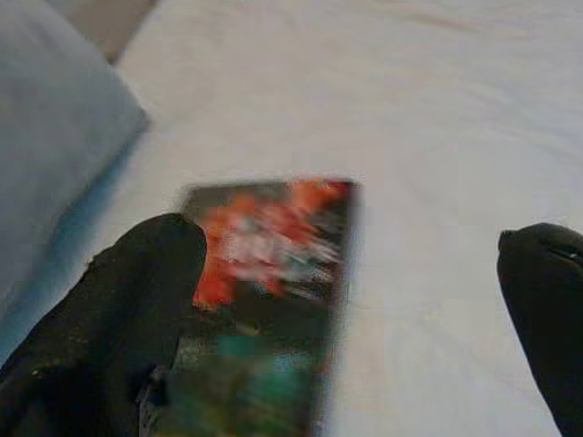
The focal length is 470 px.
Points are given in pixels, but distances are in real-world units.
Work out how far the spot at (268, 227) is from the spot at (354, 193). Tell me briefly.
Approximately 2.7 in.

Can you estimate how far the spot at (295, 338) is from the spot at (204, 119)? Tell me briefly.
Close to 11.5 in.

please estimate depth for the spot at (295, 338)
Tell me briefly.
I'd say 10.9 in.

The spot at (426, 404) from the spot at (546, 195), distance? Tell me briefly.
Approximately 7.7 in.

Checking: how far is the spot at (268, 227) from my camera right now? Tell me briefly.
13.6 in or so.

